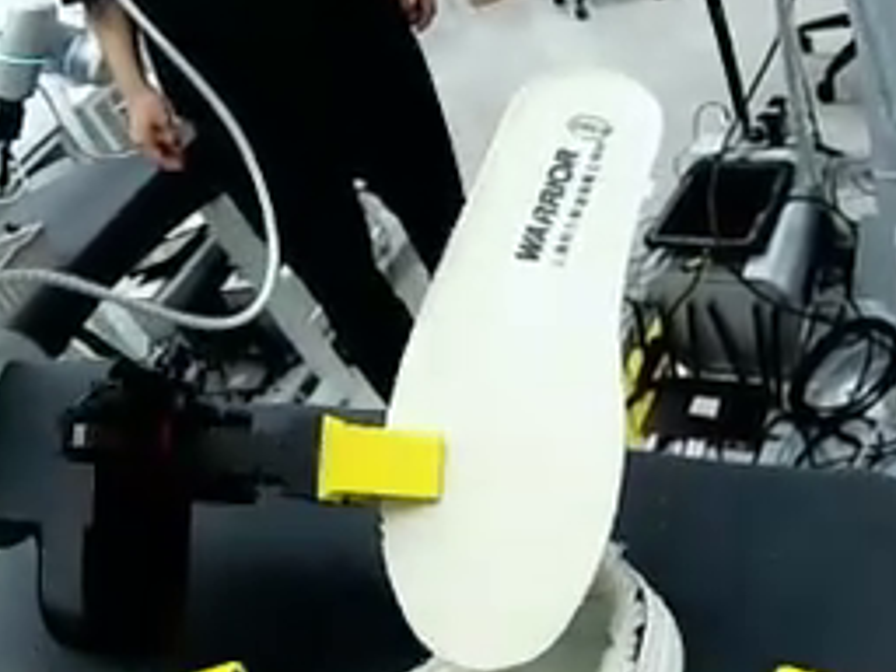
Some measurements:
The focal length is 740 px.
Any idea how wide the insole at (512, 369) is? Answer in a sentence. The breadth of the insole at (512, 369) is about 2.9in.
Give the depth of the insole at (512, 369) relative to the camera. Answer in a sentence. In camera coordinates, the insole at (512, 369) has a depth of 9.6in.
